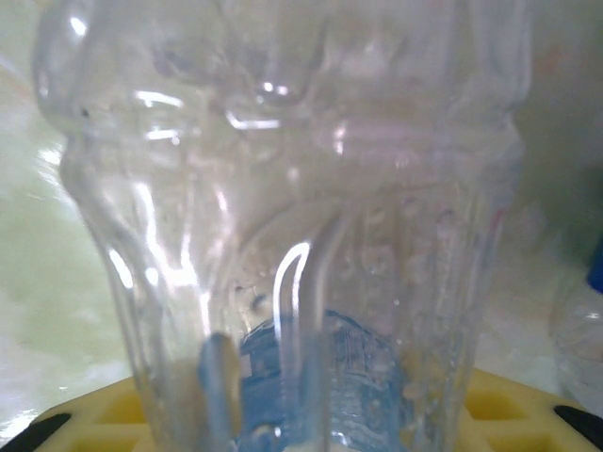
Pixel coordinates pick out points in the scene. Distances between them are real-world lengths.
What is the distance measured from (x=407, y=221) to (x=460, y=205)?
0.02 meters

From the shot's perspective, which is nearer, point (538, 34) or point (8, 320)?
point (538, 34)

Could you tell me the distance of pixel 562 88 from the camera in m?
0.12

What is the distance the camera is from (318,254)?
0.13 metres

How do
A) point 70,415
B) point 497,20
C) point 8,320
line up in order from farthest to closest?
point 8,320 > point 497,20 > point 70,415

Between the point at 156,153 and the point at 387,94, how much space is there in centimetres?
8.2

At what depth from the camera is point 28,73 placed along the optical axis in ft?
0.41

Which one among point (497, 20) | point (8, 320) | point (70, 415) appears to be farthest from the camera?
point (8, 320)

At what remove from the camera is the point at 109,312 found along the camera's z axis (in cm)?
14.1

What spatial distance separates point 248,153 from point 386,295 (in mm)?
70

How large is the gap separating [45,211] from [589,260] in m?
0.20

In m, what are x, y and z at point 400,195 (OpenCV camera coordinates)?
(0.034, -0.011, 0.129)

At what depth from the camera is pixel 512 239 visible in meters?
0.14

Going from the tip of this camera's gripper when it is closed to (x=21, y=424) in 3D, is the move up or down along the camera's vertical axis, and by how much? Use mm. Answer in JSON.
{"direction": "down", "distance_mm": 46}

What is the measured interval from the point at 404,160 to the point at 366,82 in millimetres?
30

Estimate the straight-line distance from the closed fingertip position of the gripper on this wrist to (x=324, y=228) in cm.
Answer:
5.1

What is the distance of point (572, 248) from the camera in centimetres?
13.5

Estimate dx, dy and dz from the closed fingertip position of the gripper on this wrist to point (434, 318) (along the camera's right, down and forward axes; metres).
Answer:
(0.047, -0.002, 0.044)

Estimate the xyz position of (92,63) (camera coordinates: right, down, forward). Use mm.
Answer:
(-71, -55, 122)

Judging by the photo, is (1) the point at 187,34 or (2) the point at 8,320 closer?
(1) the point at 187,34

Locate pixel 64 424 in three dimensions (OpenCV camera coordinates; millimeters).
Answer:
(-40, 33, 61)

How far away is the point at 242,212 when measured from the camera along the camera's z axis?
129mm

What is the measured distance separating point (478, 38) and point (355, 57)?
0.136ft

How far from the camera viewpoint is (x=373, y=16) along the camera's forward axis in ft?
0.40

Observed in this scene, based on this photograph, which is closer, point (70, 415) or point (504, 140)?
point (70, 415)

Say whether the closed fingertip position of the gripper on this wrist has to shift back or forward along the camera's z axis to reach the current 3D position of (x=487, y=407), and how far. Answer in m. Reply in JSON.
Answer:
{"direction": "back", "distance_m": 0.030}

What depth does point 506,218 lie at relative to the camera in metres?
0.13
